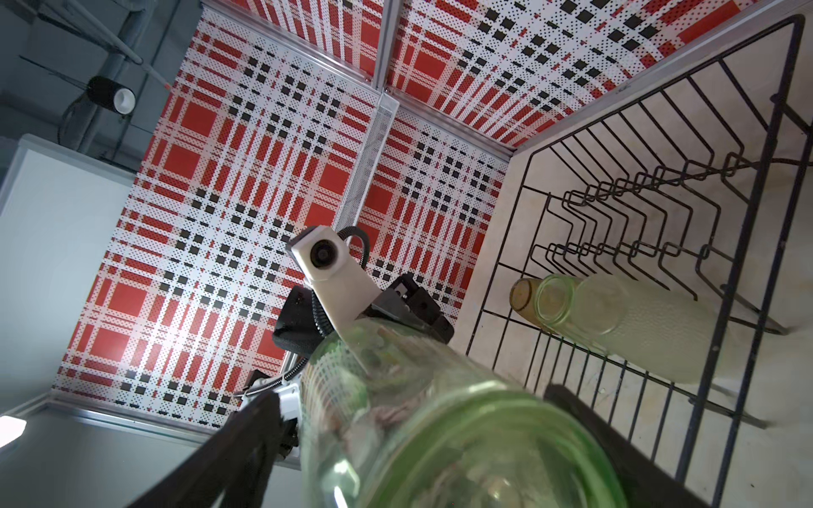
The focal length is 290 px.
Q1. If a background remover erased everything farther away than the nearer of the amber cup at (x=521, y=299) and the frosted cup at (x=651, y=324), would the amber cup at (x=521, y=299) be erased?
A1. yes

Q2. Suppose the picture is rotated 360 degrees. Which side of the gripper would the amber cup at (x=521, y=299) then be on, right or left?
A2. right

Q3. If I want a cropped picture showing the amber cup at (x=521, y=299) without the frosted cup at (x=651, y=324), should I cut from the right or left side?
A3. right

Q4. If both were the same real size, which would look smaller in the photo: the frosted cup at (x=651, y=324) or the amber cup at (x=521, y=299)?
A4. the amber cup

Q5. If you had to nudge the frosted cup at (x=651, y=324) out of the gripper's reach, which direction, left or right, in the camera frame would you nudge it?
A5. right

